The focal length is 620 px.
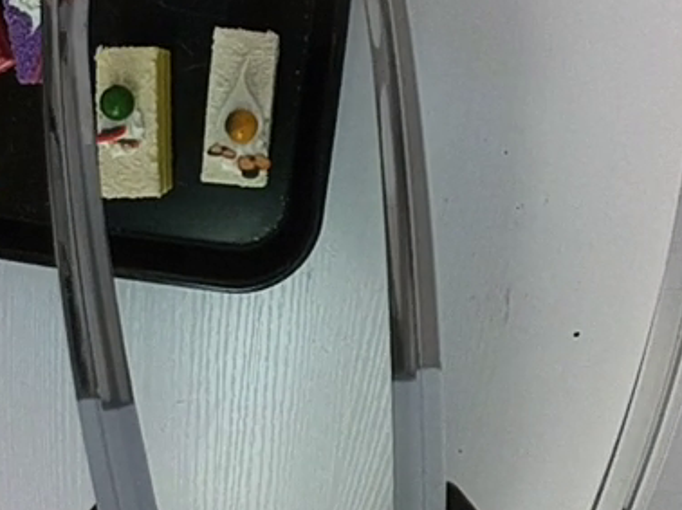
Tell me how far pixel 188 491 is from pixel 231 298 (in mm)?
120

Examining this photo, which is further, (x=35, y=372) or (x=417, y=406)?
(x=35, y=372)

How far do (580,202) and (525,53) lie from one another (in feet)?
0.26

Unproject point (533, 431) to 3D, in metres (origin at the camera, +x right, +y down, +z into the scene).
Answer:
(0.109, 0.100, 0.332)

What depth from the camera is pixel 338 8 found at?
0.25m

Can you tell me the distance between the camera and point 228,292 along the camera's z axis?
0.28 metres

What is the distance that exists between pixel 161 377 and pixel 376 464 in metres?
0.12

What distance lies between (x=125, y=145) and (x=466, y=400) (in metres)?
0.21

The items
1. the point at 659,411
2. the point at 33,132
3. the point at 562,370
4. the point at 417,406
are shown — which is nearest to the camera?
the point at 417,406

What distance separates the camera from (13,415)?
309 millimetres

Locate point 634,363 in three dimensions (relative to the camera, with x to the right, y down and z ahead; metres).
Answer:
(0.168, 0.064, 0.327)

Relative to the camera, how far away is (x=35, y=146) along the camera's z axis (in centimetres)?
27.5

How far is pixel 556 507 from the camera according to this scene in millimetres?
347

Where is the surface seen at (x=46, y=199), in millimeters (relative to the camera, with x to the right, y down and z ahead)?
(-145, -26, 282)

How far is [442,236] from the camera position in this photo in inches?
11.84

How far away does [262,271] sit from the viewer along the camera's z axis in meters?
0.28

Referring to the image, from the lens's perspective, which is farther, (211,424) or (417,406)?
(211,424)

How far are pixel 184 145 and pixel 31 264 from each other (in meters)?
0.09

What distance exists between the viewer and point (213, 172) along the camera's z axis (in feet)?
0.83

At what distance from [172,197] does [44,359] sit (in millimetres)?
116

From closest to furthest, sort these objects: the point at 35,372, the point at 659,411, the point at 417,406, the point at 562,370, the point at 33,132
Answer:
the point at 417,406 → the point at 33,132 → the point at 35,372 → the point at 562,370 → the point at 659,411

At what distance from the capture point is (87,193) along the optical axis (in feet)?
0.27
